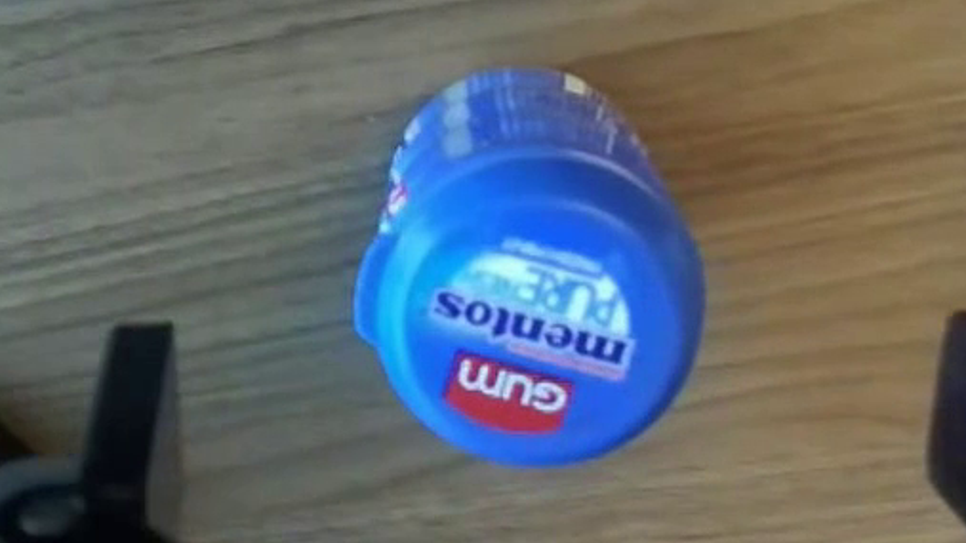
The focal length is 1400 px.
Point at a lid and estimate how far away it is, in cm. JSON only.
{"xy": [528, 284], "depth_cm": 22.3}
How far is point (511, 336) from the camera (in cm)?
22.6
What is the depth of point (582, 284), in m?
0.222
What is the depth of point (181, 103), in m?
0.329
